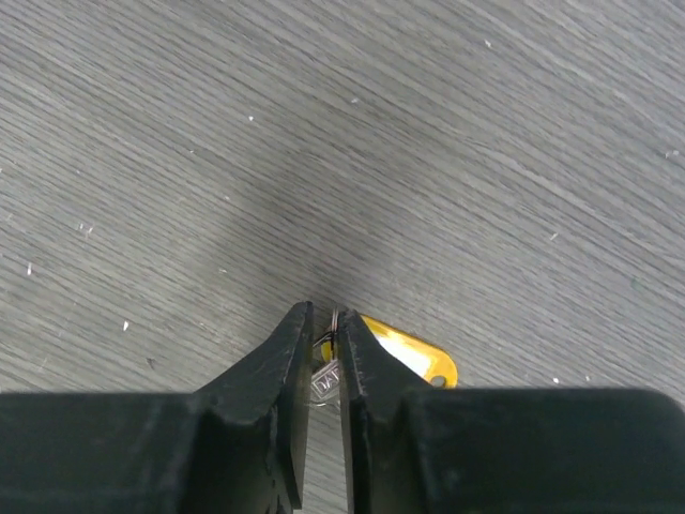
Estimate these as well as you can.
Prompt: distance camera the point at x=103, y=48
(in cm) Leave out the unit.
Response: 13.8

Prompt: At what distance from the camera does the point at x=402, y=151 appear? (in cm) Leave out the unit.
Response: 15.0

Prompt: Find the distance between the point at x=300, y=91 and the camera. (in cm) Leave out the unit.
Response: 14.5

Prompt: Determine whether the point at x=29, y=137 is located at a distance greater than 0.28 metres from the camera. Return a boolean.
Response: false

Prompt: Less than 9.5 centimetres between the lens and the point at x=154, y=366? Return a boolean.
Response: false

